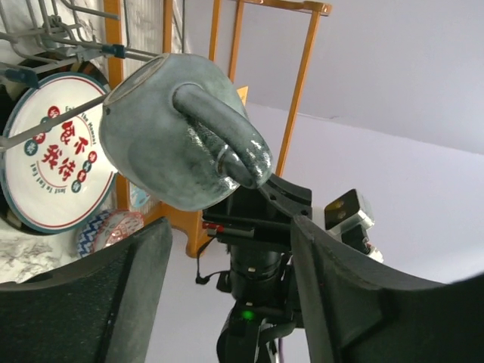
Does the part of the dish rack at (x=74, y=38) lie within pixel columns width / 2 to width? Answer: no
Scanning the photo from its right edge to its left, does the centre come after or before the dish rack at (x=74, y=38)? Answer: before
